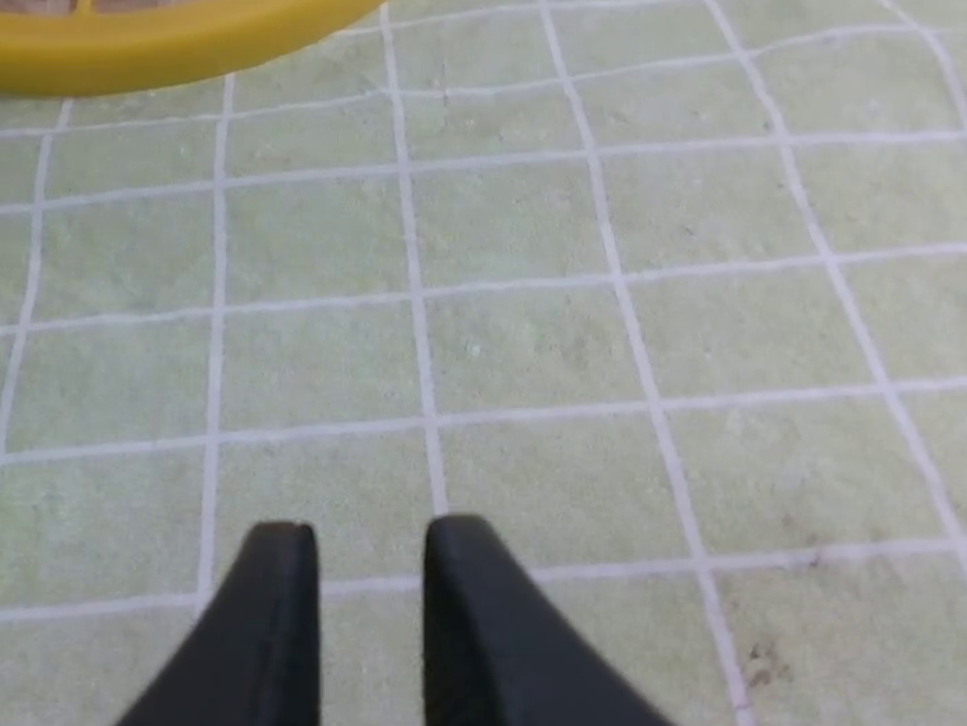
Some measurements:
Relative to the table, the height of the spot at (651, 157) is 0 mm.
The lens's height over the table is 214 mm.
